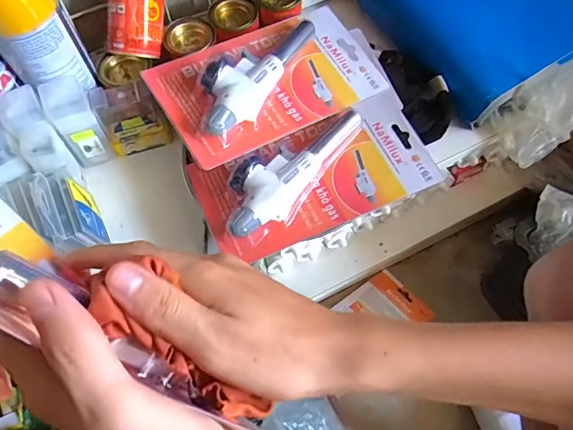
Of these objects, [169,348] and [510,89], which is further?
[510,89]

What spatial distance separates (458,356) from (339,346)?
0.061m

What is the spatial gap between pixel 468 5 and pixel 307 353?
461 mm

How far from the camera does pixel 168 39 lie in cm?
49.2

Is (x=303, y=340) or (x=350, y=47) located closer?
(x=303, y=340)

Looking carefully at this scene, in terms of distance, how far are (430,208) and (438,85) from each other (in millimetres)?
333

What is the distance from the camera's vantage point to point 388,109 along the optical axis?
1.551 ft

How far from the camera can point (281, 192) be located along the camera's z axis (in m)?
0.407

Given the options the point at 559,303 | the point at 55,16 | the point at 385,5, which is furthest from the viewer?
the point at 385,5

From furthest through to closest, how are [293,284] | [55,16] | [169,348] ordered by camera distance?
[293,284], [55,16], [169,348]

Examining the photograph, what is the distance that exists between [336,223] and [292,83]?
0.150 m

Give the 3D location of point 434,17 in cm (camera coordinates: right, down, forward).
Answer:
(16.9, -22.6, 52.3)

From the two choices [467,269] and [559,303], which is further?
[467,269]

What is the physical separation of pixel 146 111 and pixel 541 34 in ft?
1.426

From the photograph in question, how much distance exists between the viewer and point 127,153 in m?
0.504

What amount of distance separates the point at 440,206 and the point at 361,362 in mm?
628

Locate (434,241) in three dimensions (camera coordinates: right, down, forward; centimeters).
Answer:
(26.7, 4.7, 82.3)

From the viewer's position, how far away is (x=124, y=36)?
1.521ft

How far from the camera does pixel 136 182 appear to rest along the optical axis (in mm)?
495

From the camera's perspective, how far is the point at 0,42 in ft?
1.271

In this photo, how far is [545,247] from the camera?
0.655 m

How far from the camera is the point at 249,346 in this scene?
0.726ft

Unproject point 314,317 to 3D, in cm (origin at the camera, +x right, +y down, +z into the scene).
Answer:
(1.5, 5.4, 23.9)
